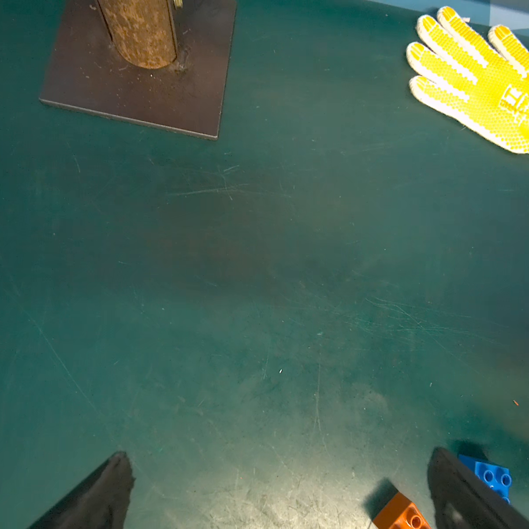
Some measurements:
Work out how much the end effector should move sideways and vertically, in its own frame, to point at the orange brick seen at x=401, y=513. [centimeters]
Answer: 9.0 cm right; 15.6 cm down
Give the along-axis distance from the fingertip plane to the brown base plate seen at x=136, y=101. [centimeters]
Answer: 23.6 cm
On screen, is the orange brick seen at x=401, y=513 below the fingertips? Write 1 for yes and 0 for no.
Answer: 1
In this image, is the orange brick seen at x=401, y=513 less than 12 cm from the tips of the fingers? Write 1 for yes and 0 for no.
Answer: 0
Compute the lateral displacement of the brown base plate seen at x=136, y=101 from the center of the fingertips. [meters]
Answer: 0.126 m left
